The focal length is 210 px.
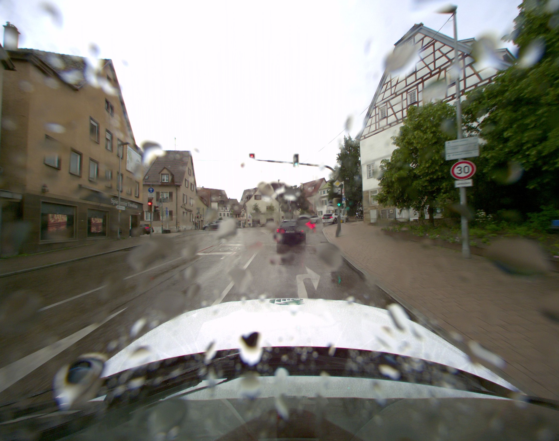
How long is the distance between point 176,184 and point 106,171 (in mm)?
19175

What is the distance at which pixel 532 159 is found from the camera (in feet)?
23.0

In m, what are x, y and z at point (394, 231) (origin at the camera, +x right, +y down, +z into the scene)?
(6.97, 0.74, 13.10)

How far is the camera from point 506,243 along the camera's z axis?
22.1 ft

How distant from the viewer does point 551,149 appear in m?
5.18

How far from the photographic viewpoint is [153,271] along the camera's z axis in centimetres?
633

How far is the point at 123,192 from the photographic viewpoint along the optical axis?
62.3 ft

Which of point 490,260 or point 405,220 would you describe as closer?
point 490,260

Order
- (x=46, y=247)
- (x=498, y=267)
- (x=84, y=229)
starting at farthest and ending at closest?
(x=84, y=229) → (x=46, y=247) → (x=498, y=267)

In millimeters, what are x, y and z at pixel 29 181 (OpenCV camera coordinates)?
(-12277, -1807, 10107)

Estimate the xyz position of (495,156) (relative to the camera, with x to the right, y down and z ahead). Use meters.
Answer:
(9.19, -2.69, 9.08)

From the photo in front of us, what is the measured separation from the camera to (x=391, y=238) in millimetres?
12445

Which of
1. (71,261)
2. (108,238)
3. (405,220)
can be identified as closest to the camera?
(71,261)

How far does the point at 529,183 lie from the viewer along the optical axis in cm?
755

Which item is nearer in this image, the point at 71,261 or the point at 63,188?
the point at 71,261

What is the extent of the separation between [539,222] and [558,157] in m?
4.37

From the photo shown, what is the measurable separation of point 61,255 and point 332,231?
664 inches

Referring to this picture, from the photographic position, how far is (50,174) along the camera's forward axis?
11.3m

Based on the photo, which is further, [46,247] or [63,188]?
[63,188]

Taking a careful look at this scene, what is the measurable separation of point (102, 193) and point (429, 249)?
2113cm

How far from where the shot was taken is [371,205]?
23925 millimetres

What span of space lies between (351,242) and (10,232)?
16555mm

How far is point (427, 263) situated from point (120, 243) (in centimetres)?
1735
